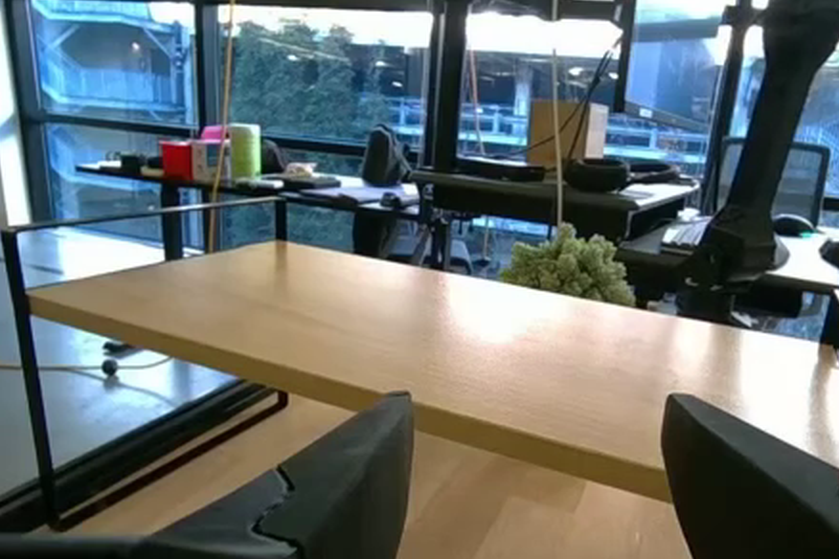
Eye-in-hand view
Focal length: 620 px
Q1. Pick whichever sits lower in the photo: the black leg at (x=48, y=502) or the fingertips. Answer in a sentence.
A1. In the photo, the black leg at (x=48, y=502) appears lower than the fingertips.

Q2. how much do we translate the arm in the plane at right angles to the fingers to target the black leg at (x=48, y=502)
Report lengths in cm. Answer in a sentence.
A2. You'd go 26.7 cm left and 16.9 cm down.

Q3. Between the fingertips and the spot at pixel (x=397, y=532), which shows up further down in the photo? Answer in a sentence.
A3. The spot at pixel (x=397, y=532) is further down in the photo.

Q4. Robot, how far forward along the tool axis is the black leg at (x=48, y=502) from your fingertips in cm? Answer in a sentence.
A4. I'd say 20.3 cm.

